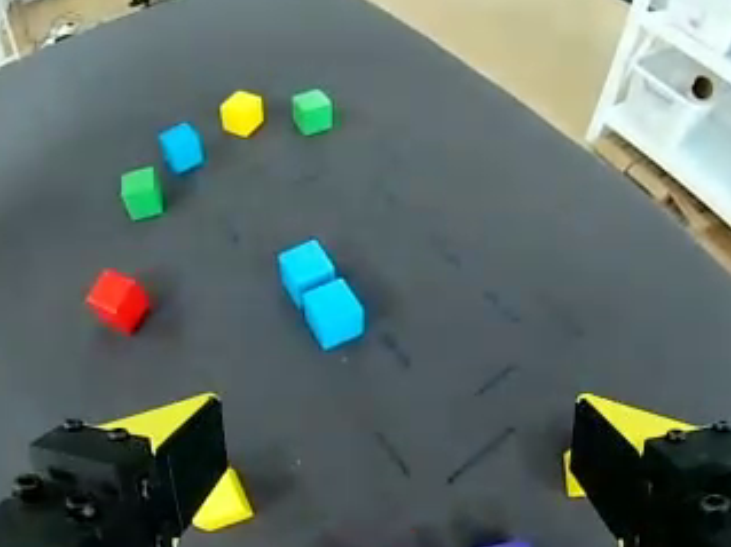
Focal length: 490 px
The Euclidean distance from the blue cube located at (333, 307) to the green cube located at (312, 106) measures 22.4 cm.
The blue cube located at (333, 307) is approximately 3.5 cm in width.
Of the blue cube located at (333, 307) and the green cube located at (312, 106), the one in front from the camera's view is the blue cube.
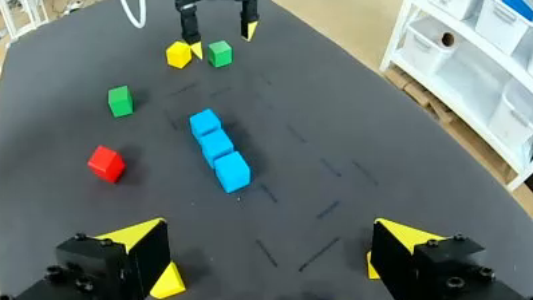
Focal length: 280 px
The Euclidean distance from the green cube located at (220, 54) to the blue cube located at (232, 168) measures 21.9 cm.
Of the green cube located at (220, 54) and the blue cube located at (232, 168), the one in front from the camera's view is the blue cube.
